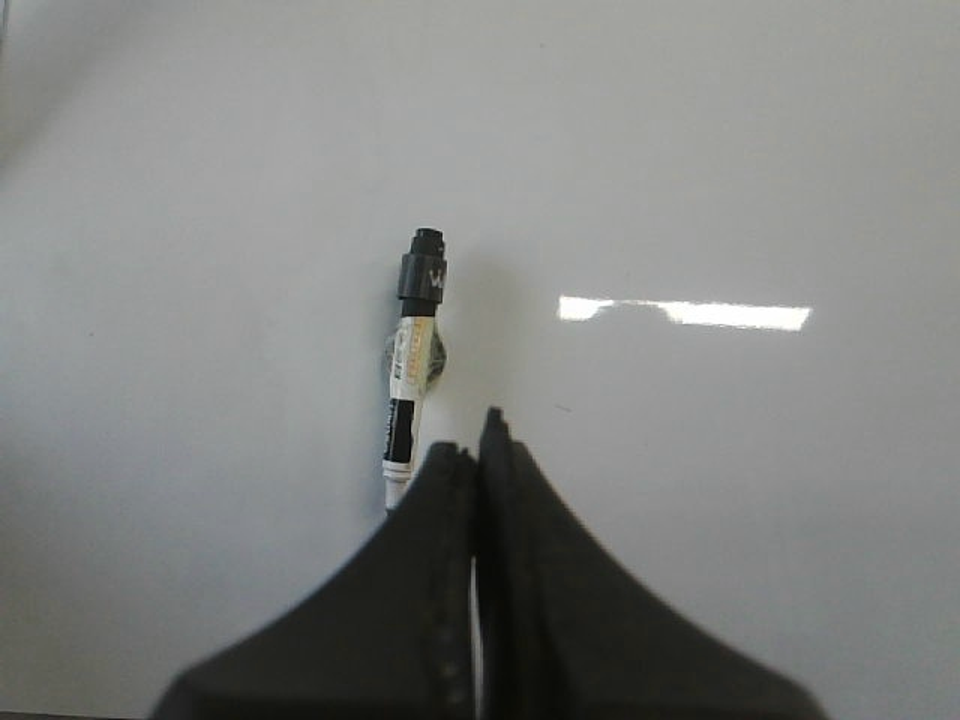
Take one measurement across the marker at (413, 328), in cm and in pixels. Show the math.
Actual size ≈ 12.7 cm
Edge pixels: (385, 499), (430, 228)
Apparent size = √((430 − 385)² + (499 − 228)²) = 275 px
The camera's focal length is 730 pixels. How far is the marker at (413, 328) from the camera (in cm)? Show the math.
Distance from the camera = focal length × actual size / apparent size = 730 × 12.7 / 275 = 33.7 cm
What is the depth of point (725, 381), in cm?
35.4
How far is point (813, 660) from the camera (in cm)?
34.2
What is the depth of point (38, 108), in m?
0.38
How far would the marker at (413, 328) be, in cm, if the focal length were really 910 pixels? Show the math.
Distance from the camera = focal length × actual size / apparent size = 910 × 12.7 / 275 = 42.0 cm
